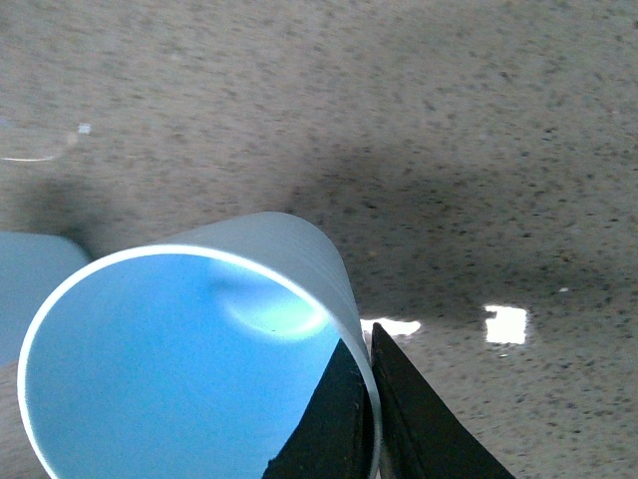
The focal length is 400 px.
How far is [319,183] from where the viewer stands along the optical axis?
183mm

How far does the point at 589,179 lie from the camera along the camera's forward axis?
15.5 centimetres

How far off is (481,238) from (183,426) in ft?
0.436

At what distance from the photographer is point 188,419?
12.1 centimetres

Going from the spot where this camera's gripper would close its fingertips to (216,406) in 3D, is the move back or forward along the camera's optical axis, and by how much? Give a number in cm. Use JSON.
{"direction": "forward", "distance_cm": 3.1}

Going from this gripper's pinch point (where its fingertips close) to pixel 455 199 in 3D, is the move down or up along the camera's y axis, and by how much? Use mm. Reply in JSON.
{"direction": "up", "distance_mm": 42}

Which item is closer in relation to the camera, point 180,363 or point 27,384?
point 27,384

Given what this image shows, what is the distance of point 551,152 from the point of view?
15.8cm

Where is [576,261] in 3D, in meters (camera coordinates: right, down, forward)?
(0.104, 0.007, 0.159)

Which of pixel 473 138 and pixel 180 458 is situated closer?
pixel 180 458

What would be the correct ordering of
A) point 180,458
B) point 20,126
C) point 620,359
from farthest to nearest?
point 20,126
point 620,359
point 180,458

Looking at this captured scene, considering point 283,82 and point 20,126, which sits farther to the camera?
point 20,126

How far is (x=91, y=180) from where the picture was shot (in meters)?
0.216

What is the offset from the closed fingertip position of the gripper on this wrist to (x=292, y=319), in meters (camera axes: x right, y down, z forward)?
(-0.019, 0.009, 0.065)

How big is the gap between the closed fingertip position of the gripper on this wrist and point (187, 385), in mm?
65

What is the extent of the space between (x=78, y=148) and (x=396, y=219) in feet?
0.579

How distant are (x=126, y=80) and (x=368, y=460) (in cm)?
21.2

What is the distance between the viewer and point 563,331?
0.533 ft

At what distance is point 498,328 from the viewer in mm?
168

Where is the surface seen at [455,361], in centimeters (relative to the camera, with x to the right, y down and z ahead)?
(6.0, 5.2, 17.4)

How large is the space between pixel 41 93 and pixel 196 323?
17.3 centimetres

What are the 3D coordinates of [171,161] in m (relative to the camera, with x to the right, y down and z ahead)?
(-0.075, -0.042, 0.202)

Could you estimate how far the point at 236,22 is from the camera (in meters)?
0.187

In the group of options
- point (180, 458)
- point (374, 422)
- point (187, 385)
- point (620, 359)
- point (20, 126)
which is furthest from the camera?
point (20, 126)

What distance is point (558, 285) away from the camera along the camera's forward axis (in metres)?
0.161

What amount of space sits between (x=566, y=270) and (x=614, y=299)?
2.1 cm

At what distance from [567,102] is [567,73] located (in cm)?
1.1
